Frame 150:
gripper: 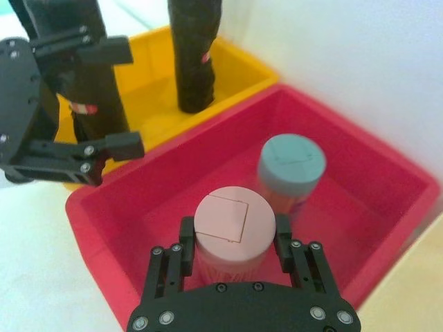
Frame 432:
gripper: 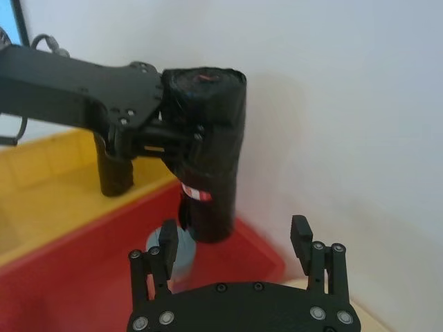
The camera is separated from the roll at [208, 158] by 16.8 cm.
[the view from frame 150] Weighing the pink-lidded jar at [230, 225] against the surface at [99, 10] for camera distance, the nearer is the pink-lidded jar at [230, 225].
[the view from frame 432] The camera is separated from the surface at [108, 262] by 32.4 cm.
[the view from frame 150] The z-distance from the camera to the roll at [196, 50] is 27.8 cm.
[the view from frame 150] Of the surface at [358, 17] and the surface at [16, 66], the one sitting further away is the surface at [358, 17].
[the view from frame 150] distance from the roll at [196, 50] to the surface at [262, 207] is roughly 19.6 cm
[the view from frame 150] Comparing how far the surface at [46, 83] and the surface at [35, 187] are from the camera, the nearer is the surface at [46, 83].
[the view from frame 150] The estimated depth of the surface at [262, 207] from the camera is 15.1 cm.
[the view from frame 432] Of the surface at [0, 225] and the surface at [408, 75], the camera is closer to the surface at [408, 75].
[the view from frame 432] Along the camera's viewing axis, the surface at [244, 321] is 9.8 cm out.
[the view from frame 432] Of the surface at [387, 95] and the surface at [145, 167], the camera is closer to the surface at [387, 95].
